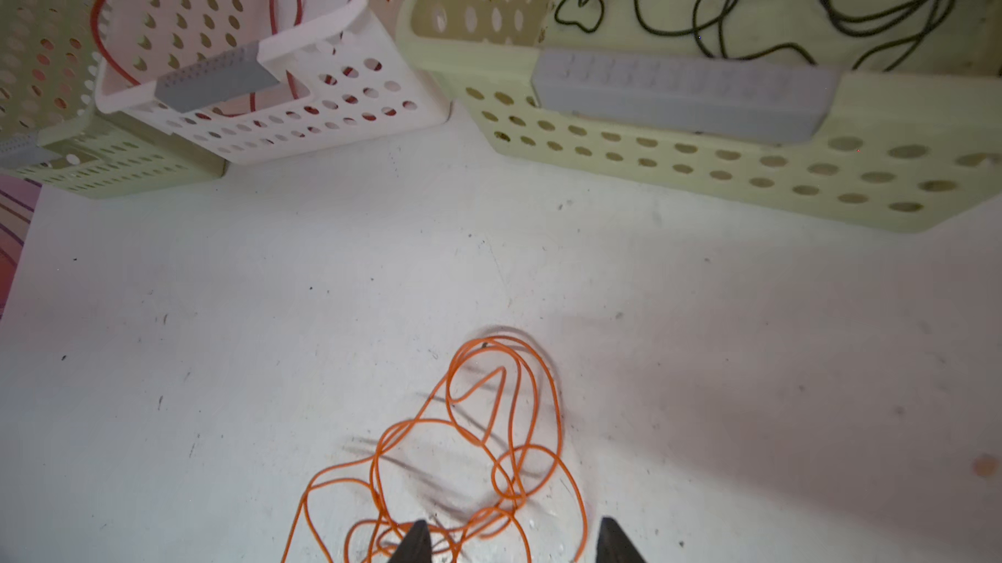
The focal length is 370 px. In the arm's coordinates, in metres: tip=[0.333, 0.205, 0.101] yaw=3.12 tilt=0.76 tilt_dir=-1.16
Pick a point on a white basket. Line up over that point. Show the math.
White basket: pixel (365, 94)
Where the gripper would land: (570, 479)
Offset right in the picture ~ -0.099 m
Offset up in the picture ~ 0.192 m
Picture right, in the arm's axes = (cos(yaw), sin(yaw)) = (cos(3.12), sin(3.12)) = (-1.000, 0.022)
Picture up, in the arm's axes = (-sin(yaw), cos(yaw)) = (-0.022, -1.000)
Move = offset right * picture right + offset up * picture up = -0.099 * (-1.000, 0.022) + 0.192 * (-0.022, -1.000) = (0.095, -0.194) m
New position = tip + move = (0.333, 0.205) + (0.095, -0.194) = (0.428, 0.011) m
Distance to move = sqrt(0.095**2 + (-0.194)**2) = 0.216 m
Lined up before the move (within 0.02 m)? 0.216 >= 0.02, so no
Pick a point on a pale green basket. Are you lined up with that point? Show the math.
Pale green basket: pixel (922, 143)
Where the gripper would land: (570, 479)
Offset right in the picture ~ 0.110 m
Offset up in the picture ~ 0.095 m
Picture right, in the arm's axes = (cos(yaw), sin(yaw)) = (cos(3.12), sin(3.12)) = (-1.000, 0.022)
Picture up, in the arm's axes = (-sin(yaw), cos(yaw)) = (-0.022, -1.000)
Move = offset right * picture right + offset up * picture up = 0.110 * (-1.000, 0.022) + 0.095 * (-0.022, -1.000) = (-0.112, -0.093) m
New position = tip + move = (0.333, 0.205) + (-0.112, -0.093) = (0.221, 0.112) m
Distance to move = sqrt((-0.112)**2 + (-0.093)**2) = 0.146 m
Lined up (within 0.02 m)? 0.146 >= 0.02, so no
